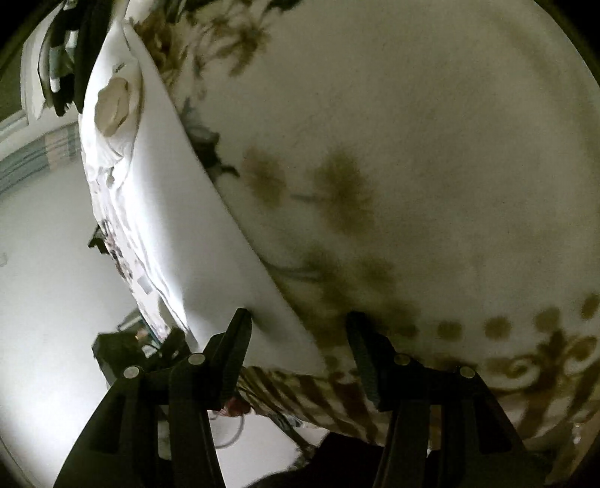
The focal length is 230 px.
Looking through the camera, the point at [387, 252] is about 7 centimeters away.
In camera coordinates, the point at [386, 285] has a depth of 8 centimeters.
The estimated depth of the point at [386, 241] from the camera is 7 centimeters.
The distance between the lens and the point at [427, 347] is 8 centimeters.
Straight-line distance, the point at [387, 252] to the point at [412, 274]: 1 centimeter.
